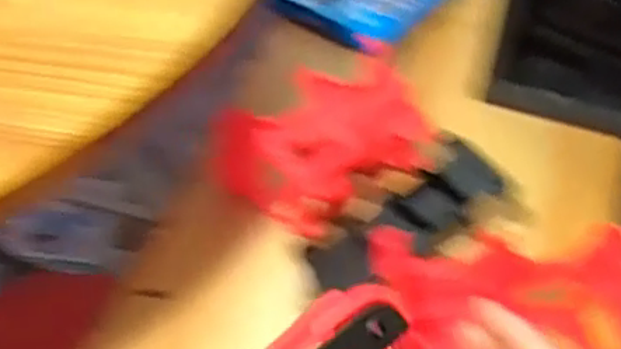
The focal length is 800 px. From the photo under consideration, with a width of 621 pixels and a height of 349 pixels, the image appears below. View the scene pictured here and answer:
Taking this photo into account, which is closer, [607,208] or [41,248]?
[607,208]

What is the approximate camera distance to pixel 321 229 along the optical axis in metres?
0.580

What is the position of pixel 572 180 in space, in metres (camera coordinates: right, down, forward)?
(0.201, 0.004, 0.609)

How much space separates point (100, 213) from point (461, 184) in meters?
0.877

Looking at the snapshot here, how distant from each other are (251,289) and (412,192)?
13.5 centimetres

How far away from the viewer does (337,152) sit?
1.821ft

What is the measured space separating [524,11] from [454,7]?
13.5 centimetres

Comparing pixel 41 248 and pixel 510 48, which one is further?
pixel 41 248

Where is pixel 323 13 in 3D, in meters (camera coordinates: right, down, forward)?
(0.012, -0.149, 0.744)

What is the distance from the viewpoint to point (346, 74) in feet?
2.181

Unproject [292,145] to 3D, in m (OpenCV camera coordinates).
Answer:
(-0.012, -0.020, 0.545)

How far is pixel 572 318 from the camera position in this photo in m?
0.498

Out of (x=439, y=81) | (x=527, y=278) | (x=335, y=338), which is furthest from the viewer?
(x=439, y=81)

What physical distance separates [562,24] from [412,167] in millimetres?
203

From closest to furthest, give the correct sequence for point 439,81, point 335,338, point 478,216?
point 335,338 < point 478,216 < point 439,81

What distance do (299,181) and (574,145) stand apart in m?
0.222

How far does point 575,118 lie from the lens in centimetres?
65.9

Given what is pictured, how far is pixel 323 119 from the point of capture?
1.834 feet

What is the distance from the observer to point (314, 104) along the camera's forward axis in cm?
56.4

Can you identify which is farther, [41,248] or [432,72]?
[41,248]

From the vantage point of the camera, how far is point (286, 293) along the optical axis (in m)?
0.529

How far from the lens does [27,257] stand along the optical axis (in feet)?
3.747

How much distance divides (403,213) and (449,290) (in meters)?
0.089
